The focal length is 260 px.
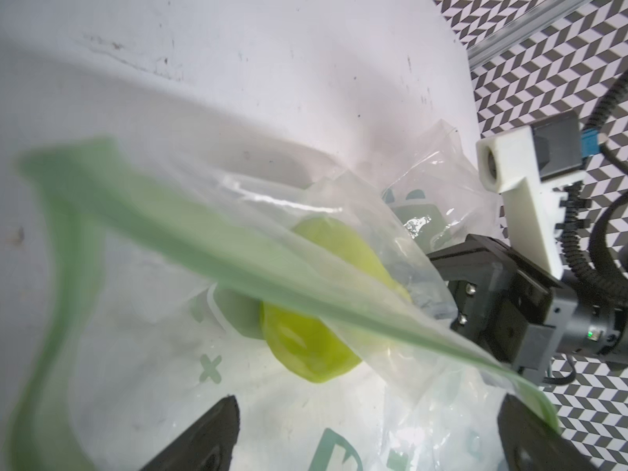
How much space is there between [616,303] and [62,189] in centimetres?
28.1

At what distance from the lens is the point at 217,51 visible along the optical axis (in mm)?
164

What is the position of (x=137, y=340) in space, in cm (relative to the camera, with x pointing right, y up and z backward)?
(-7.1, -4.0, -11.6)

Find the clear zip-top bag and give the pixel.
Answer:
(437,391)

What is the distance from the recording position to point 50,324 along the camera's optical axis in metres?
0.102

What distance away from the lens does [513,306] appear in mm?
144

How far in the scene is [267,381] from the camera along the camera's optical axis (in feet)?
0.496

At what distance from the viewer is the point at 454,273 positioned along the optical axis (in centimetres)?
16.3

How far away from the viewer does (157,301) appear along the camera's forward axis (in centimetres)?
12.3

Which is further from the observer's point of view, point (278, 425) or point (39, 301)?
point (278, 425)

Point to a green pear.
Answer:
(314, 325)

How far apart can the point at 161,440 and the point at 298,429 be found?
2.99 inches

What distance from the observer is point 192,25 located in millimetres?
156

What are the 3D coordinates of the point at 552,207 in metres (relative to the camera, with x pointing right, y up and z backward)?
(0.149, 0.017, -0.148)

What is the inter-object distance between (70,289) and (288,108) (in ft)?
0.500

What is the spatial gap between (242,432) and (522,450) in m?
0.124

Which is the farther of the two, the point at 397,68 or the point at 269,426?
the point at 397,68

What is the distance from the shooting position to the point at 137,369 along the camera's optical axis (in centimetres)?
11.4

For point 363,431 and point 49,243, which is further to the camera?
point 363,431
